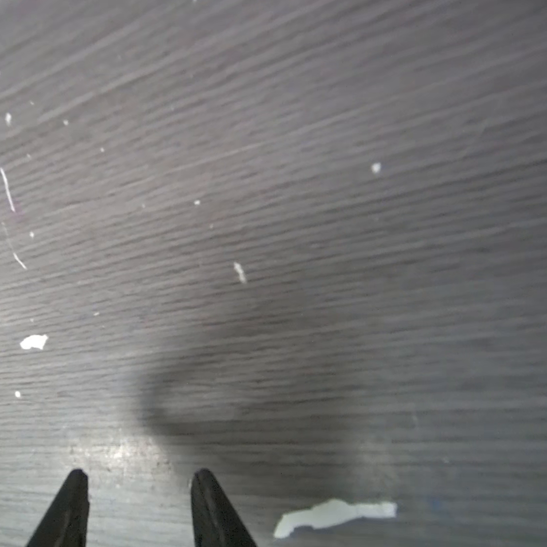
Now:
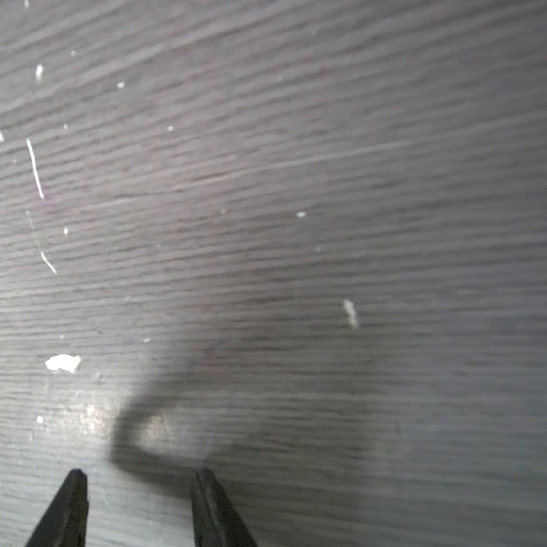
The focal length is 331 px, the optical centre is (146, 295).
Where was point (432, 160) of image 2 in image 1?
[277, 154]
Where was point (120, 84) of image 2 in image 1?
[66, 122]
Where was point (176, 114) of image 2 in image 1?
[106, 139]
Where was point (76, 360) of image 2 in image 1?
[44, 338]
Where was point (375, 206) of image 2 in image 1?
[246, 190]
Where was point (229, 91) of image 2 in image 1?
[140, 119]
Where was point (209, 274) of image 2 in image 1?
[137, 255]
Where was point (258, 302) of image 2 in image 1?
[175, 272]
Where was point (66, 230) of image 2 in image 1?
[32, 234]
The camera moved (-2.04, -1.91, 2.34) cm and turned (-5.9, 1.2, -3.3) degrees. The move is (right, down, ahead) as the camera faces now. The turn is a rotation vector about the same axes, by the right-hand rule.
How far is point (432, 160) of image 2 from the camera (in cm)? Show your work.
Match in image 1: (277, 154)
Lens distortion: small, but non-square pixels can throw off triangulation
Depth ~ 6.8 cm
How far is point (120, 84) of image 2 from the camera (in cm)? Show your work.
Match in image 1: (66, 122)
Lens distortion: small, but non-square pixels can throw off triangulation
Depth ~ 8.7 cm
